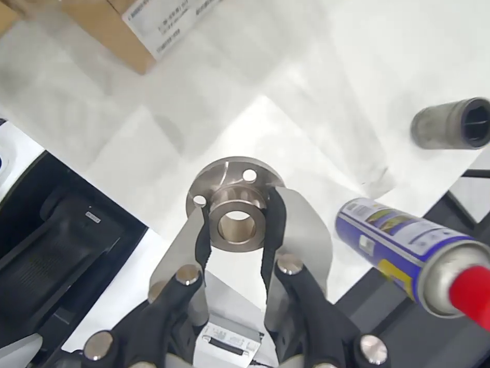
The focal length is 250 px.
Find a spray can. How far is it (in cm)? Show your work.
Pixel: (407, 249)
Endpoints: (417, 303), (445, 227)
Span in the image = √((445 − 417)² + (303 − 227)²) = 81 px
True span ≈ 6.3 cm
Distance = focal length × true span ÷ span in the image = 250 × 6.3 ÷ 81 = 19.4 cm
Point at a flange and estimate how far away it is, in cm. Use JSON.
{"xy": [234, 194], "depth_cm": 12.8}
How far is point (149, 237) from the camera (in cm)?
57.5
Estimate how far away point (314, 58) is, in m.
0.28
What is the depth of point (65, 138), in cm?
29.2
